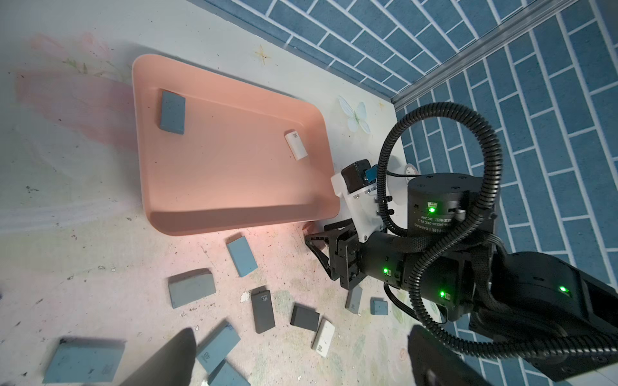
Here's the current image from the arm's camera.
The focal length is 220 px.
> Determine if the white eraser @ (293, 138) is positioned left of the end effector.
yes
> Determine if the blue-grey eraser @ (222, 341) is positioned left of the end effector.
yes
> Determine if the grey-blue eraser @ (241, 253) is positioned left of the end effector.
yes
> in gripper frame, up/down to the white eraser @ (293, 138)? Reply in plain English.
0.017 m up relative to the gripper axis.
> Distance the end effector must still advance to come level with the blue-grey eraser @ (222, 341)? Reply in plain English.
0.093 m in the pointing direction.
> To aim the TCP right at the blue-grey eraser @ (222, 341), is that up or down in the image? Reply in plain English.
Move the hand down.
> How far is the grey-blue eraser @ (241, 253) in front of your fingers, counting only the direction they point? Reply in plain English.
Looks like 0.161 m.
> 0.79 m forward along the gripper axis — would that still leave it short of the white eraser @ (293, 138)?
no
